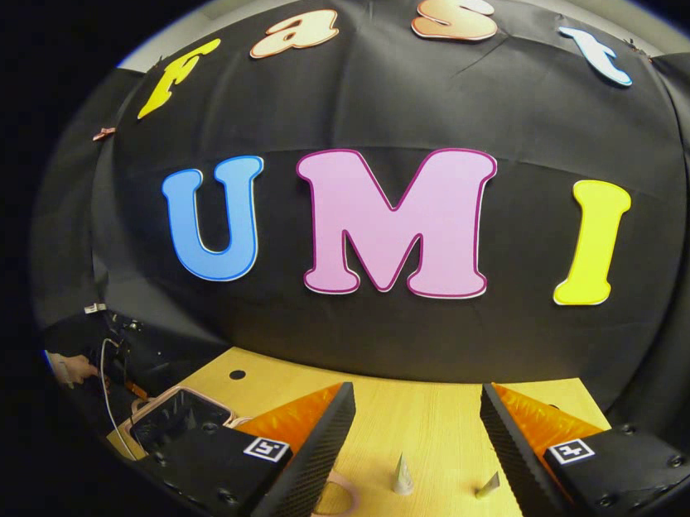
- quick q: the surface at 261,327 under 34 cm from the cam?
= nope
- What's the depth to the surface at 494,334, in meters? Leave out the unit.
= 0.478
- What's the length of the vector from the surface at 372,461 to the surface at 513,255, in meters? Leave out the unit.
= 0.541
